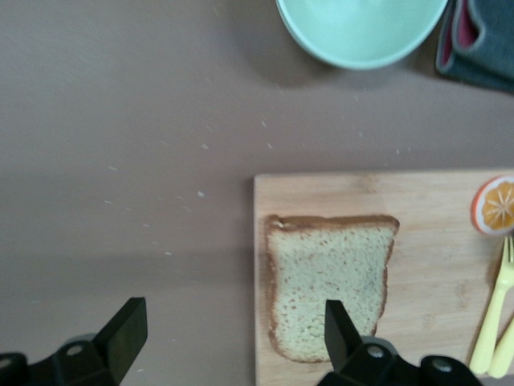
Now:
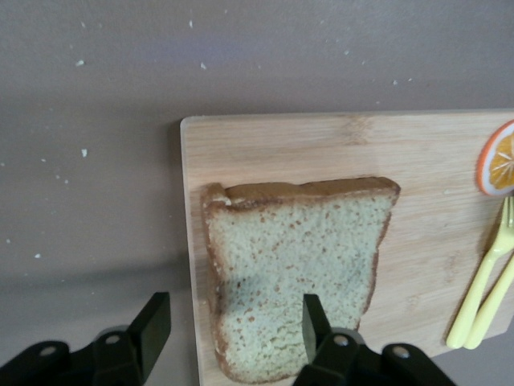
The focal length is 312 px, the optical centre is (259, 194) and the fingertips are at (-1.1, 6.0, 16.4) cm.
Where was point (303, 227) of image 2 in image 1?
[329, 245]
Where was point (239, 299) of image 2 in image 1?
[285, 291]
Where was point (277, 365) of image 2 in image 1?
[312, 349]
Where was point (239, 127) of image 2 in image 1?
[289, 180]
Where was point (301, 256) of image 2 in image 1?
[328, 266]
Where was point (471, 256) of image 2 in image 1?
[482, 285]
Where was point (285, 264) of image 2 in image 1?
[317, 270]
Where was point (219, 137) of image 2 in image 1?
[277, 186]
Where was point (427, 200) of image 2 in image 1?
[430, 235]
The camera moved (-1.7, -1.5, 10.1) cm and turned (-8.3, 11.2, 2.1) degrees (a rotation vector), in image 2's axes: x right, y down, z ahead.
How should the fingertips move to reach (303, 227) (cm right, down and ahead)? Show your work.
In image 1: (329, 245)
Lens distortion: small
Corrected for the turn = (329, 245) rotated by (8.3, -11.2, -2.1) degrees = (267, 197)
Disparity in x = 267 - 303 = -36 px
Pixels from centre = 267 - 259 = 8 px
Depth = (focal length · move right - pixels from centre · move ahead) / disparity = (312 · (-1.7) - 8 · 10.1) / (-36) = (-530.4 - 80.8) / (-36) = -611.2 / (-36) = 17.0 cm
Right of the camera = (x - centre x) · depth / focal length = (303 - 259) · 17.0 / 312 = 2.4 cm
Down from the camera = (y - centre y) · depth / focal length = (227 - 194) · 17.0 / 312 = 1.8 cm
Offset = (right, down, depth) - fingertips = (2.4, 1.8, 17.0) - (-1.1, 6.0, 16.4) = (3.5, -4.2, 0.6) cm
Between the fingers? no
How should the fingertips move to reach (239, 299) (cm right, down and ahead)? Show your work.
In image 1: (285, 291)
Lens distortion: small
Corrected for the turn = (285, 291) rotated by (8.3, -11.2, -2.1) degrees = (226, 243)
Disparity in y = 243 - 299 = -56 px
Pixels from centre = 243 - 194 = 49 px
Depth = (focal length · move down - pixels from centre · move ahead) / disparity = (312 · (-1.5) - 49 · 10.1) / (-56) = (-468 - 494.9) / (-56) = -962.9 / (-56) = 17.2 cm
Right of the camera = (x - centre x) · depth / focal length = (239 - 259) · 17.2 / 312 = -1.1 cm
Down from the camera = (y - centre y) · depth / focal length = (299 - 194) · 17.2 / 312 = 5.8 cm
Offset = (right, down, depth) - fingertips = (-1.1, 5.8, 17.2) - (-1.1, 6.0, 16.4) = (0.0, -0.2, 0.8) cm
Between the fingers? maybe
